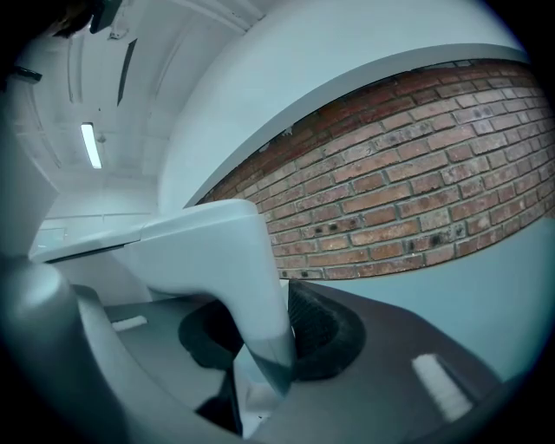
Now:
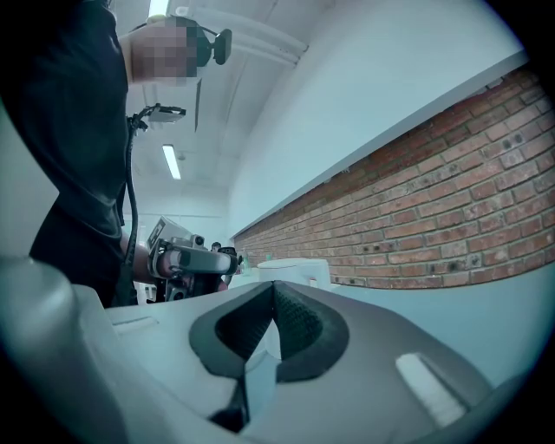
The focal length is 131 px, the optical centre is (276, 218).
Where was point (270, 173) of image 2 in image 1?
[196, 148]
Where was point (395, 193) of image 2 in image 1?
[354, 155]
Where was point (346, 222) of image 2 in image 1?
[289, 198]
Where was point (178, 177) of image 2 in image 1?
[98, 165]
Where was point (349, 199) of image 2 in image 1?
[291, 168]
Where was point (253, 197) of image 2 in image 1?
[179, 181]
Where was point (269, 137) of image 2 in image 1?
[200, 107]
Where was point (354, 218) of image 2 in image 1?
[299, 192]
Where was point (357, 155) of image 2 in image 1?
[303, 107]
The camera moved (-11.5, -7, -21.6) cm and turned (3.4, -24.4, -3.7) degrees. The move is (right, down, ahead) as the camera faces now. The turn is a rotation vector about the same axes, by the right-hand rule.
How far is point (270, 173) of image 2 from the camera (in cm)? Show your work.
Same point in image 1: (196, 148)
Lens distortion: too large to triangulate
Depth ≈ 132.8 cm
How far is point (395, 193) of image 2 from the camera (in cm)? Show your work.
Same point in image 1: (354, 155)
Lens distortion: too large to triangulate
Depth ≈ 47.6 cm
